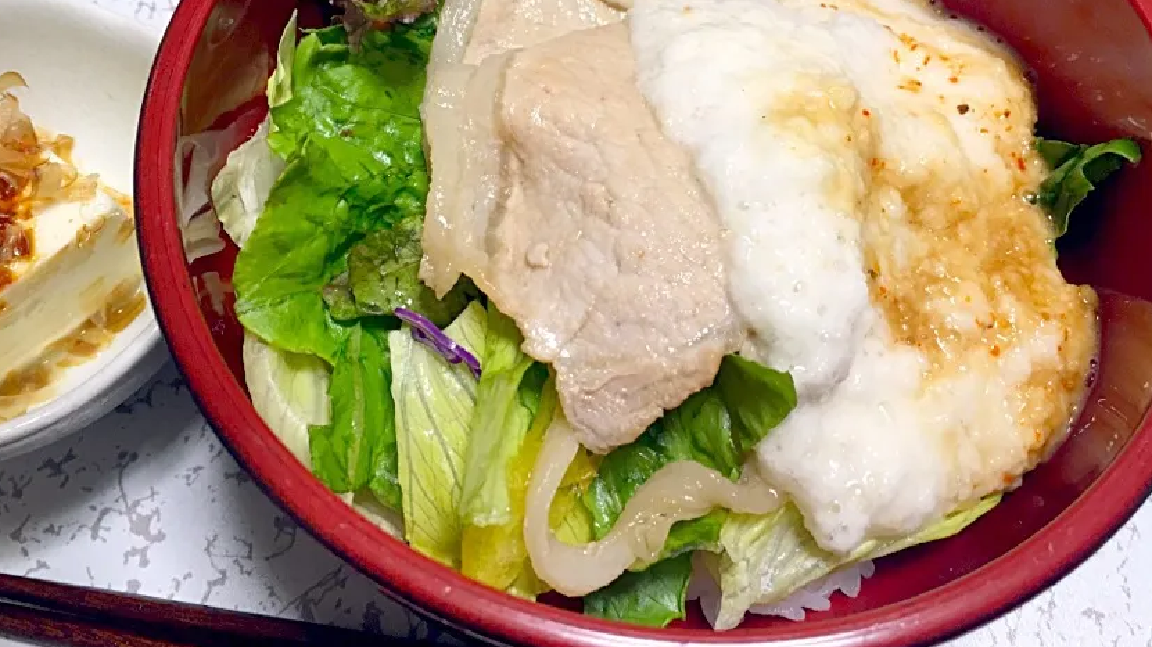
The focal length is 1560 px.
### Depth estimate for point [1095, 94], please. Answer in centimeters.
26.9

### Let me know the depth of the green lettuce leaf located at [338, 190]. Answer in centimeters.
25.6

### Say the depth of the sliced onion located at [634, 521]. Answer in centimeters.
23.2

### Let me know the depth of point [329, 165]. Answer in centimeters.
25.5

